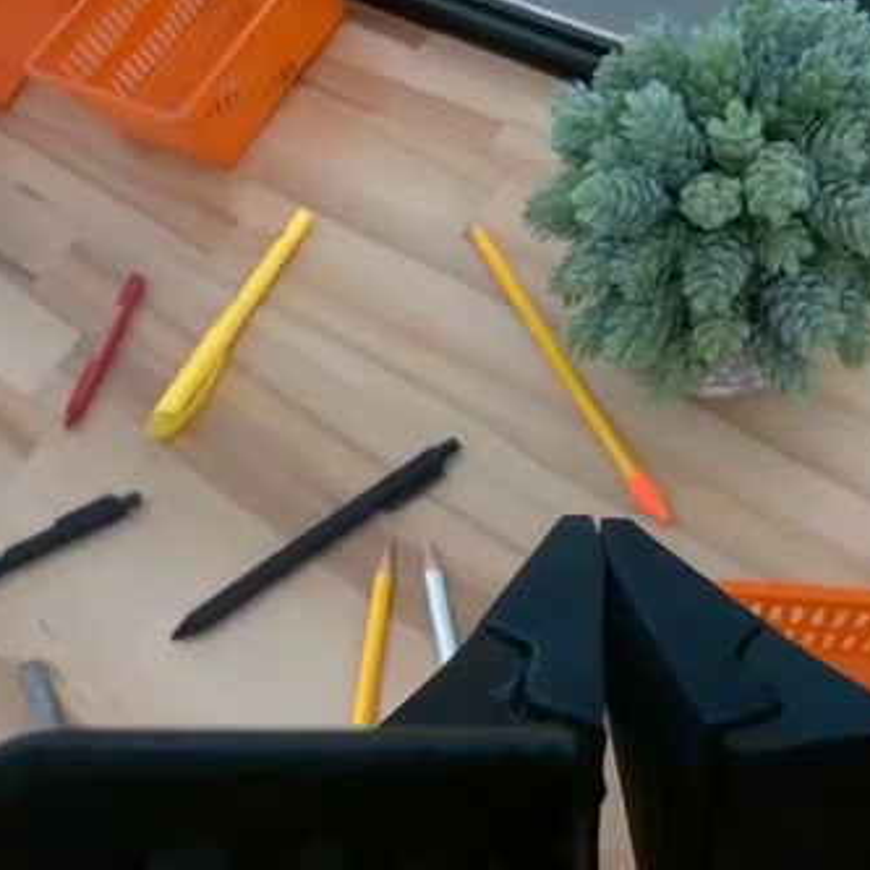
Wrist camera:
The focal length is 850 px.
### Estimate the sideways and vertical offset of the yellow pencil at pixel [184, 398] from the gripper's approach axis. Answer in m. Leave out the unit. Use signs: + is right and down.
(-0.170, +0.081)

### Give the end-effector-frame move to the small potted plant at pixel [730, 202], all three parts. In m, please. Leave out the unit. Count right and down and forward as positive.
(+0.051, -0.023, +0.163)

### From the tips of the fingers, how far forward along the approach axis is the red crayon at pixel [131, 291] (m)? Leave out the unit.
0.333

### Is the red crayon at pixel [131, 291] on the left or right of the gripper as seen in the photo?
left

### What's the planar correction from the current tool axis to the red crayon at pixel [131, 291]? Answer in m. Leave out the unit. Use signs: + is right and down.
(-0.213, +0.043)

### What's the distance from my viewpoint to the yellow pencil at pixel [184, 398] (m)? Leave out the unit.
0.398

